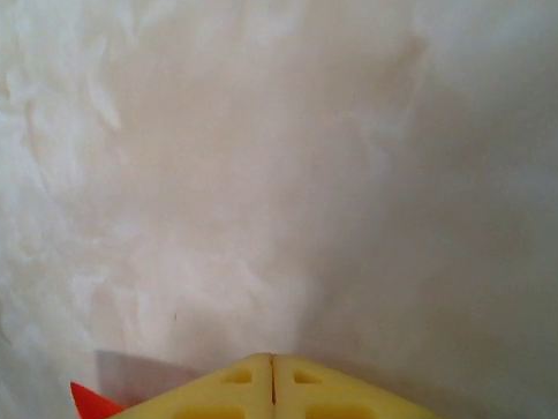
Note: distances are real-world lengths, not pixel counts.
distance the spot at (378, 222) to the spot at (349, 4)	3.9 centimetres.
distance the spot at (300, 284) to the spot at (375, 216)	2.3 centimetres.
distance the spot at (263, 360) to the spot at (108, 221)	7.4 centimetres.
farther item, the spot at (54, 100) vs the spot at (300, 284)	The spot at (54, 100).
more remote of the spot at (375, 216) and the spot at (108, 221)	The spot at (108, 221).
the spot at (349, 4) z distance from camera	7.9 centimetres.
